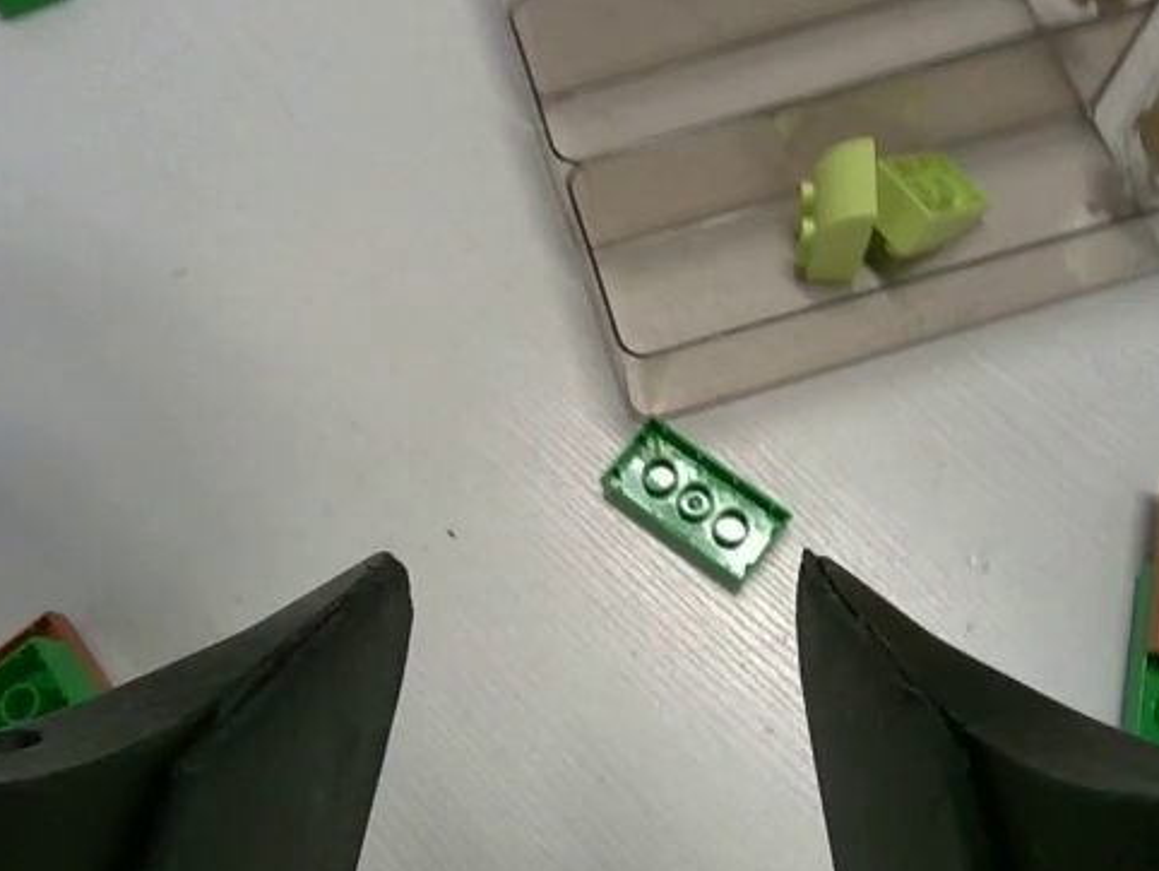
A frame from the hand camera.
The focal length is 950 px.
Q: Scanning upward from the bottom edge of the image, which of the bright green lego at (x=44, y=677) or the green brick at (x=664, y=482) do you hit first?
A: the bright green lego
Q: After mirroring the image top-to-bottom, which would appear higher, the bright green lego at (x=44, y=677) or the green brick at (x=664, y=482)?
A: the bright green lego
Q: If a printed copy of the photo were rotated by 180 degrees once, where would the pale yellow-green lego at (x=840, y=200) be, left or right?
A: left
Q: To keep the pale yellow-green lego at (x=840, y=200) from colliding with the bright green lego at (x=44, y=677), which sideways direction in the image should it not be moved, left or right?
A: left
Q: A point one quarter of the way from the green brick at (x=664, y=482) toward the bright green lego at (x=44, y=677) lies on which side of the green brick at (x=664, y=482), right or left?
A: left
